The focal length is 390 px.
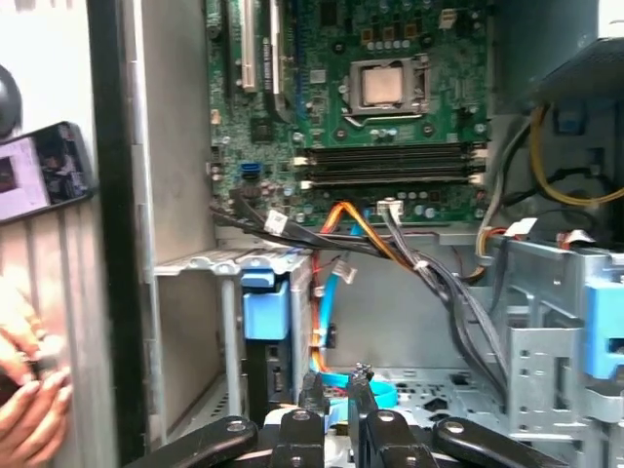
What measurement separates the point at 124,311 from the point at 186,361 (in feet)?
0.348

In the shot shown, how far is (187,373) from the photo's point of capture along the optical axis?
0.298 meters

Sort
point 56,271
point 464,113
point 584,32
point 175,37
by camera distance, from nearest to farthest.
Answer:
1. point 584,32
2. point 175,37
3. point 464,113
4. point 56,271

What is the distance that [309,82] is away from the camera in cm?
34.2

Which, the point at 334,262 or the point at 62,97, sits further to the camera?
the point at 62,97

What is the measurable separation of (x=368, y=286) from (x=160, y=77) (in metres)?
0.248

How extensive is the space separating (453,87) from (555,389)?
245mm

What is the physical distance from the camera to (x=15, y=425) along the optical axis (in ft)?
1.250

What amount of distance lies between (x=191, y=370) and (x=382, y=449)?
246 mm

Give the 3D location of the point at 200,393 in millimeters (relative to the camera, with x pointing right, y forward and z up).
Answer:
(-92, 316, -128)

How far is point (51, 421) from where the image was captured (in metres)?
0.399

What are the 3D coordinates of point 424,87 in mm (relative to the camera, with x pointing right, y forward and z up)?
(96, 328, 129)

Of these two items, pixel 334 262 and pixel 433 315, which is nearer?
pixel 334 262

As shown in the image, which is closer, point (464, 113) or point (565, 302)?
point (565, 302)

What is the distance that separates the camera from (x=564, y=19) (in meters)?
0.216

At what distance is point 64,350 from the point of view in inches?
16.19

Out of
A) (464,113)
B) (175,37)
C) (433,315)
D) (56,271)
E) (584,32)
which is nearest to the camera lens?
(584,32)

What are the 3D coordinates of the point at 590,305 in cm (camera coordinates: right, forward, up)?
(13.7, 18.8, -3.3)

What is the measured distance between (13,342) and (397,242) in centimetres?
39.7

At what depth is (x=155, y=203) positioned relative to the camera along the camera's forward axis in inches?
10.44

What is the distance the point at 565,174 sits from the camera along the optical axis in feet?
1.084

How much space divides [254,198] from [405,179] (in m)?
0.133

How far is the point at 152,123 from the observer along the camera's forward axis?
0.264 meters
